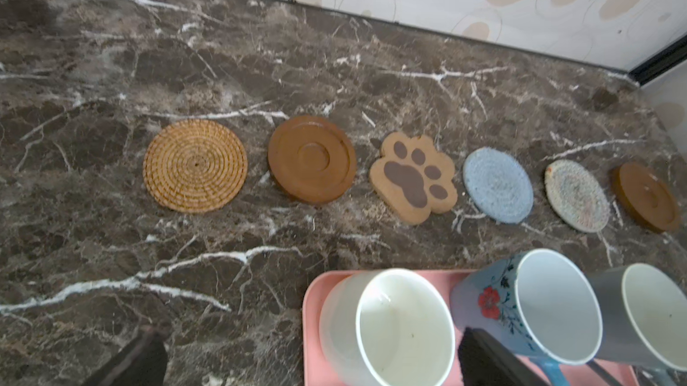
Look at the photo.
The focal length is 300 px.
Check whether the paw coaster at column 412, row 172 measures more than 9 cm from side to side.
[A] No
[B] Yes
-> B
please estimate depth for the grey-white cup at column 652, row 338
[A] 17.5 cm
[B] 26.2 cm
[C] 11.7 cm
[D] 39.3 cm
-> B
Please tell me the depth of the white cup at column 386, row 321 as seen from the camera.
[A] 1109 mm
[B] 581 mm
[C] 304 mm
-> C
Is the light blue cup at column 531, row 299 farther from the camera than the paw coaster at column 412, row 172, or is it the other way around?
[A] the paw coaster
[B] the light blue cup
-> A
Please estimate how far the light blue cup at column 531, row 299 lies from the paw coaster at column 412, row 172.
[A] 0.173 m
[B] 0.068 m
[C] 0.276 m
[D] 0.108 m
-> A
